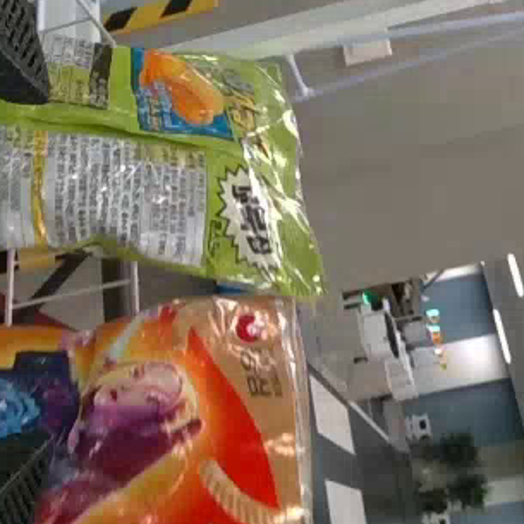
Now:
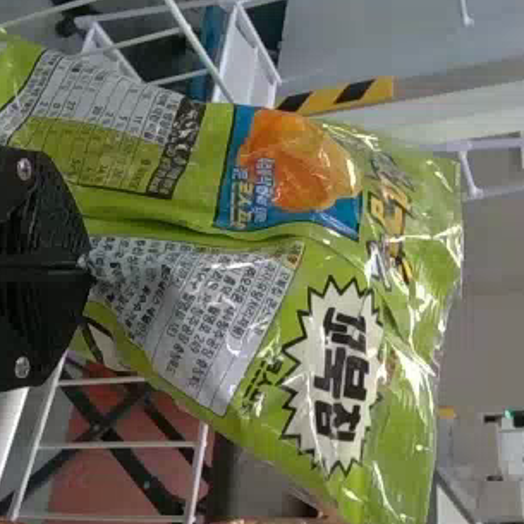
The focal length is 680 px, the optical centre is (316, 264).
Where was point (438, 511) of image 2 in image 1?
[314, 397]
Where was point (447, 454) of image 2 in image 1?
[315, 345]
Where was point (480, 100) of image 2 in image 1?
[288, 25]
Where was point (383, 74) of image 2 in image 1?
out of view
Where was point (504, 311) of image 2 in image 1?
[345, 198]
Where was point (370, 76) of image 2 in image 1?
out of view
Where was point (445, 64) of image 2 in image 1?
out of view
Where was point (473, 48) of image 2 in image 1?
out of view
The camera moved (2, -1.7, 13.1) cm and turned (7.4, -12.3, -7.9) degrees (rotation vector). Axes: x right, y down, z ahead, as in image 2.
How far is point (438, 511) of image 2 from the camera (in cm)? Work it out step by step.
Match in image 1: (314, 397)
Lens distortion: small
With the camera's turn undone = (314, 397) rotated by (-7.4, 12.3, 7.9) degrees = (439, 504)
Shift in y = 504 - 511 = -7 px, too small to triangulate
Estimated depth: about 531.1 cm
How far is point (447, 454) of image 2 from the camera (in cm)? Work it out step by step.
Match in image 1: (315, 345)
Lens distortion: small
With the camera's turn undone = (315, 345) rotated by (-7.4, 12.3, 7.9) degrees = (447, 448)
Shift in y = 448 - 454 = -6 px, too small to triangulate
Estimated depth: about 562.6 cm
